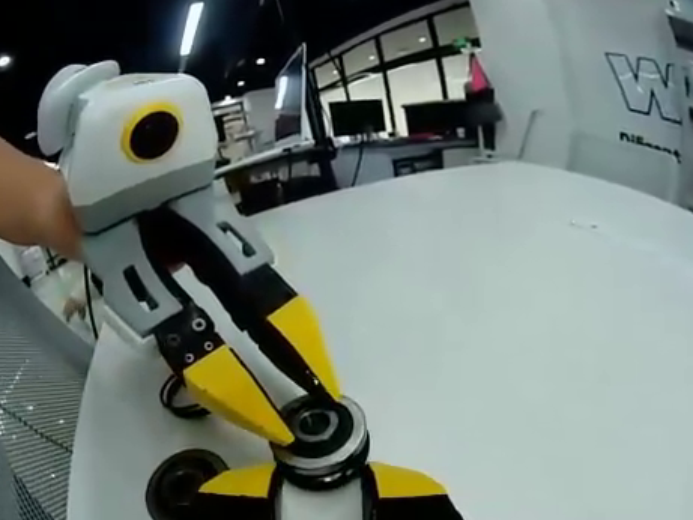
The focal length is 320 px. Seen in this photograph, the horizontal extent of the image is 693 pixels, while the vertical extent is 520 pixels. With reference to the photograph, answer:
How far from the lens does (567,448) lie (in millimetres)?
100

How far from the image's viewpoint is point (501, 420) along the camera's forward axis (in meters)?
0.124

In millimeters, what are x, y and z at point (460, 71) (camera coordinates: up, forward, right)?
(1915, 2635, 1150)

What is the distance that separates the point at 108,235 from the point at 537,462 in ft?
0.688

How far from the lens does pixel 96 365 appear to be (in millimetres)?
196

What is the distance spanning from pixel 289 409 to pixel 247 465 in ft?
0.116

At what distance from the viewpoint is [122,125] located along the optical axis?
0.277 feet

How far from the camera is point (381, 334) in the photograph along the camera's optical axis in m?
0.197

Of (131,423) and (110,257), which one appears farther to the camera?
(131,423)

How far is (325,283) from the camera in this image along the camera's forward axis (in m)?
0.270

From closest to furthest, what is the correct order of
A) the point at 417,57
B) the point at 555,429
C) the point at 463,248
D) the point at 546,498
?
the point at 546,498
the point at 555,429
the point at 463,248
the point at 417,57

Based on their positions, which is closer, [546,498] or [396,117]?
[546,498]

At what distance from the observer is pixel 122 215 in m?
0.108

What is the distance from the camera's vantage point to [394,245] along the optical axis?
330mm

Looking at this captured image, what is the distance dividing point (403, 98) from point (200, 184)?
12.342 feet

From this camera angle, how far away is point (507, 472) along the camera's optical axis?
0.323 feet

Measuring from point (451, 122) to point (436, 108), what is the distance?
0.228 m

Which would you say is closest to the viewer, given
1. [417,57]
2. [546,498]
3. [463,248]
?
[546,498]

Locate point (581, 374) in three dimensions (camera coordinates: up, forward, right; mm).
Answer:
(-58, 137, 136)

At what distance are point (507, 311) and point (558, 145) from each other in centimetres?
194.5

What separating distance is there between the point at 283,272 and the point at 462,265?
0.547 feet

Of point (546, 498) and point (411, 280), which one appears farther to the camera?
point (411, 280)

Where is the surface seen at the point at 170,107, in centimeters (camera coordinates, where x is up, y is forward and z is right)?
(6.1, 9.8, -6.5)
